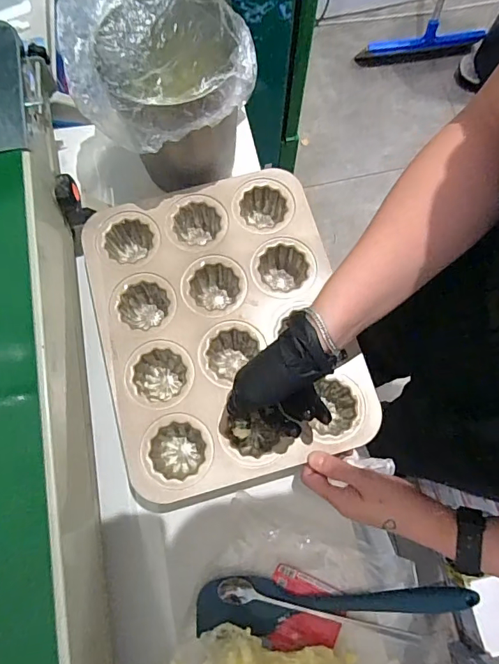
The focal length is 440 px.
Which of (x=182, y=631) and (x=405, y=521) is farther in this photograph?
(x=182, y=631)

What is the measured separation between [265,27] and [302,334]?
67.9 cm

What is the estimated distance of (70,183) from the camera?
44.6 centimetres

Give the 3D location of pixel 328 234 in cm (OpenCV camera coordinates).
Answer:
(23.9, -29.3, 133.6)

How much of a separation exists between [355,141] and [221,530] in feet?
4.350

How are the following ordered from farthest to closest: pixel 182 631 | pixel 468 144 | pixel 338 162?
pixel 338 162 > pixel 182 631 > pixel 468 144

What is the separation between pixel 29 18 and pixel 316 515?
0.686 meters

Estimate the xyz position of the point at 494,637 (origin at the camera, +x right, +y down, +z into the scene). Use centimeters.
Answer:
(55.8, 69.6, 100.8)

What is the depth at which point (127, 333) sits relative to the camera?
466 mm

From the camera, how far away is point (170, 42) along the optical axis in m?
0.420

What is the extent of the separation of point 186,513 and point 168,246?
0.285m

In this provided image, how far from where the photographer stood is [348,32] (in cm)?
154.7

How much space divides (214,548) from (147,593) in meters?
0.081

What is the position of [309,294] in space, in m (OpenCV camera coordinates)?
(0.064, -0.041, 0.475)

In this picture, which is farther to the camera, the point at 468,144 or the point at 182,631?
the point at 182,631

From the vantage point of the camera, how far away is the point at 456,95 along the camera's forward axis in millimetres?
1443

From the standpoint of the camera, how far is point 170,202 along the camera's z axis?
0.503 metres

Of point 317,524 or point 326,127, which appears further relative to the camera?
point 326,127

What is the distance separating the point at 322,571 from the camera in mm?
447

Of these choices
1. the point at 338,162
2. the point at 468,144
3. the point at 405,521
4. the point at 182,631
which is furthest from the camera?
the point at 338,162

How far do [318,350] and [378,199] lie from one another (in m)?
1.156

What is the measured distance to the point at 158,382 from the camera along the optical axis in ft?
1.637

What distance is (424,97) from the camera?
145.1 cm
